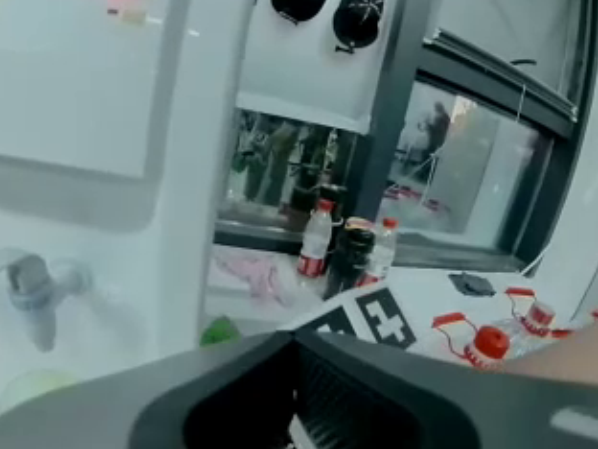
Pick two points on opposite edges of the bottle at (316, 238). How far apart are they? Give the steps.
True span ≈ 19.6 cm
Opposite edges: (309, 277), (324, 200)
Apparent span = √((324 − 309)² + (277 − 200)²) = 78 px
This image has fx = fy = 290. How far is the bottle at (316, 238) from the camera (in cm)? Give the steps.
Depth = focal length × true span ÷ apparent span = 290 × 19.6 ÷ 78 = 72.9 cm
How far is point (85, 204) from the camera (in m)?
0.14
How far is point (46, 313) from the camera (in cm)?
11.8
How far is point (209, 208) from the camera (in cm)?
13.4
